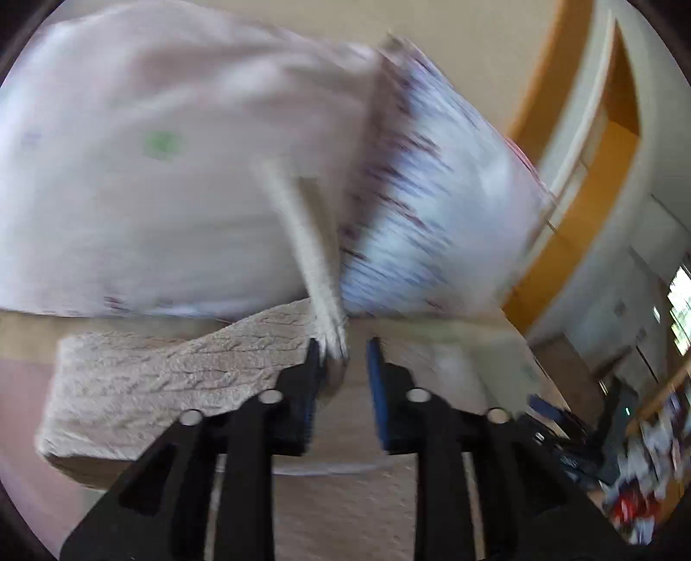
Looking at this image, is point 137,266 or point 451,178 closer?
point 137,266

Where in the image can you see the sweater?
(164, 389)

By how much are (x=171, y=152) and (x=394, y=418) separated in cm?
19.1

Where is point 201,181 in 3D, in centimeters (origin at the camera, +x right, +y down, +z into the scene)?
(-10.2, -7.2, 15.3)

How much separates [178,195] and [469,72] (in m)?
0.368

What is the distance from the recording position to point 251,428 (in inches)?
2.37

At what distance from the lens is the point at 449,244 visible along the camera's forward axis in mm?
333

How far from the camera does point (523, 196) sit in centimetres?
32.6

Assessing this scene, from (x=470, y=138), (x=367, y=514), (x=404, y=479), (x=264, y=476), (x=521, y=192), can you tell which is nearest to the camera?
(x=264, y=476)

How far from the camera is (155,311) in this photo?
21.8 cm

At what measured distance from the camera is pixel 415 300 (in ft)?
1.258

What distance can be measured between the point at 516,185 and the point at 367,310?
0.293m

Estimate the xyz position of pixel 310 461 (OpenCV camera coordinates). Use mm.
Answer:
(-32, 148, 187)

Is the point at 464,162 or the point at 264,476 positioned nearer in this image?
the point at 264,476

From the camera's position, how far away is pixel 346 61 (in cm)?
13.4

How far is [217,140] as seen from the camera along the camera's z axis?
139mm

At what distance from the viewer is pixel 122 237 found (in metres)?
0.153

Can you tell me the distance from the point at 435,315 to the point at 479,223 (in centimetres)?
16.7
